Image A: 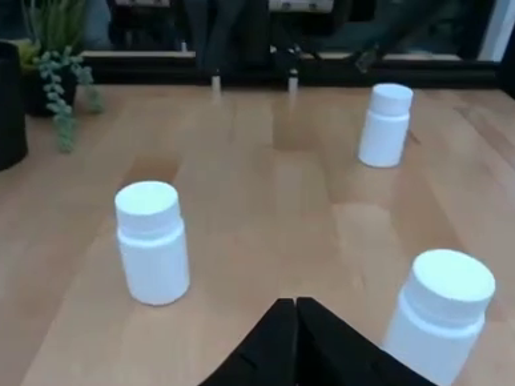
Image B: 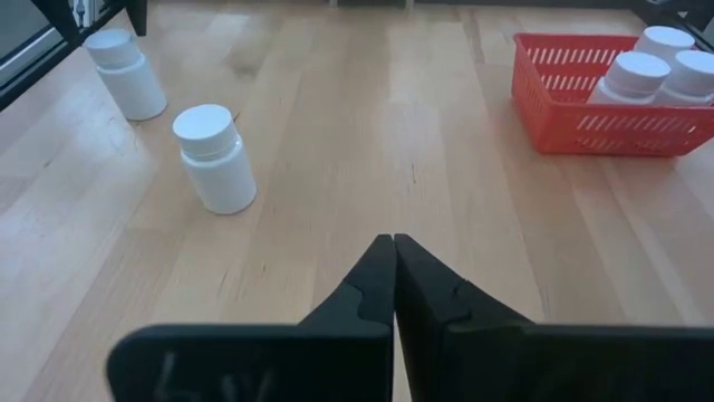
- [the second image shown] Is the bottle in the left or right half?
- left
